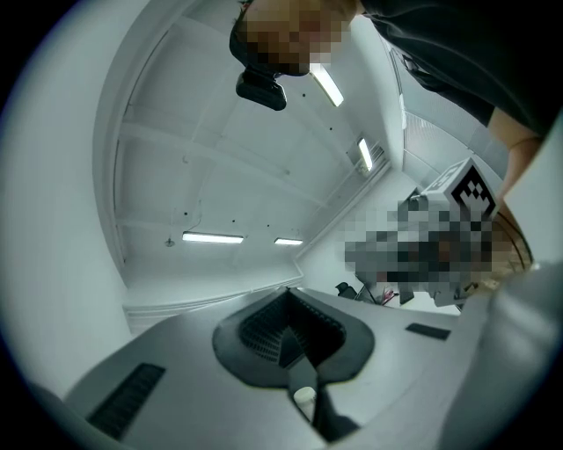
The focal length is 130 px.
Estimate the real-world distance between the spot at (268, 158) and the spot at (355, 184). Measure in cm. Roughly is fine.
roughly 323 cm
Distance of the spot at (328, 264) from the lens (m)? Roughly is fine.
It's 4.49 m away.
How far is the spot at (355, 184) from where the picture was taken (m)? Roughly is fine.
Roughly 4.14 m from the viewpoint.
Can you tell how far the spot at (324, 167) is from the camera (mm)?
The camera is 3408 mm from the spot at (324, 167).
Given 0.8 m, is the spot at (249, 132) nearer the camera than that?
no
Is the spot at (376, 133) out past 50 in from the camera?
yes
